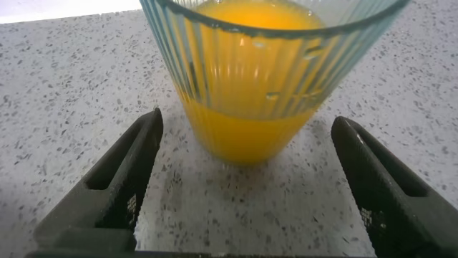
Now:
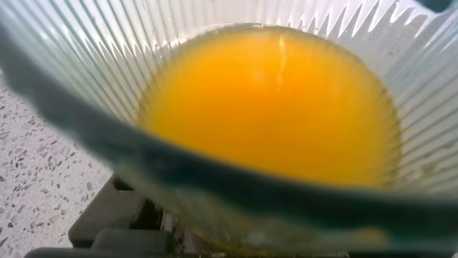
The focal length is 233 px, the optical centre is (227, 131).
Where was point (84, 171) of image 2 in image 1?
[115, 92]
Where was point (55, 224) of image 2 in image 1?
[96, 124]
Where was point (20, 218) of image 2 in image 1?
[73, 118]
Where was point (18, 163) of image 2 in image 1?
[67, 84]
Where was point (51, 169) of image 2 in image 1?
[90, 89]
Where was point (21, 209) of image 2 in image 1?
[73, 113]
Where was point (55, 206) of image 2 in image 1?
[95, 112]
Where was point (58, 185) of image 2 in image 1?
[96, 100]
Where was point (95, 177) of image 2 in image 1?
[123, 96]
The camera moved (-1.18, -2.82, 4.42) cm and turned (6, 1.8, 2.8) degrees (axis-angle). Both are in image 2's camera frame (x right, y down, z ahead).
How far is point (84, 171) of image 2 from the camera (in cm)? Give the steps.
Match in image 1: (115, 92)
Lens distortion: small
Without the rotation = (115, 92) rotated by (-6, -1.8, -2.8) degrees = (106, 122)
Shift in y = 122 - 171 = -49 px
Pixels from centre = 122 - 131 = -9 px
Depth = (focal length * move down - pixels from centre * move ahead) / shift = (233 * (-2.82) - (-9) * 4.42) / (-49) = (-657.06 - (-39.78)) / (-49) = -617.28 / (-49) = 12.6 cm
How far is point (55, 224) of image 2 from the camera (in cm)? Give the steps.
Match in image 1: (96, 124)
Lens distortion: small
Without the rotation = (96, 124) rotated by (-6, -1.8, -2.8) degrees = (86, 155)
Shift in y = 155 - 224 = -69 px
Pixels from centre = 155 - 131 = 24 px
Depth = (focal length * move down - pixels from centre * move ahead) / shift = (233 * (-2.82) - 24 * 4.42) / (-69) = (-657.06 - 106.08) / (-69) = -763.14 / (-69) = 11.1 cm
